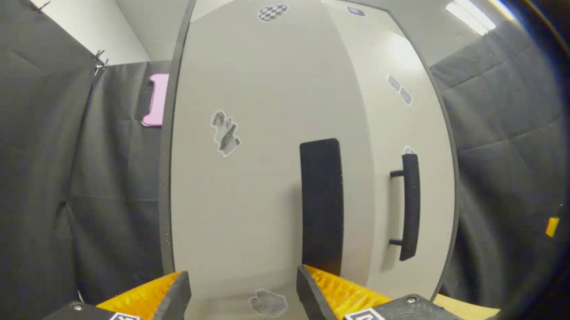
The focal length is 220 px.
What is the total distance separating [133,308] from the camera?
0.066 meters

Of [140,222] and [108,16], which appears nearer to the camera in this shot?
[140,222]

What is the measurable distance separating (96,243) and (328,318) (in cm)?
111.2

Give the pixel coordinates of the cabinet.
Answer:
(182, 187)

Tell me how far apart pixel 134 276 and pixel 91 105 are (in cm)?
108.2

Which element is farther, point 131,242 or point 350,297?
point 131,242

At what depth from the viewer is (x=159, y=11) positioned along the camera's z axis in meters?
1.772

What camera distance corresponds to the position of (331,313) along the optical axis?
0.082m

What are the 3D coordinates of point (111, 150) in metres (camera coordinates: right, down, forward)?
(-0.850, -0.058, 0.833)

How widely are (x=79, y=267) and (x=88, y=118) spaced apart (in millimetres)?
917

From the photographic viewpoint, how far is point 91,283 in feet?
1.869

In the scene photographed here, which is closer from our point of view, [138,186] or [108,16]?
[138,186]

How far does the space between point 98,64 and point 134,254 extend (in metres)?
1.379

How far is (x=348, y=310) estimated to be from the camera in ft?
0.274

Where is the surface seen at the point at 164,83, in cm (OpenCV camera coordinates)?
(-66.6, -51.3, 104.3)

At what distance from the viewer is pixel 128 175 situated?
843mm

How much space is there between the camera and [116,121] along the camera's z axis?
883 millimetres

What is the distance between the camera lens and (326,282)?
0.119 metres
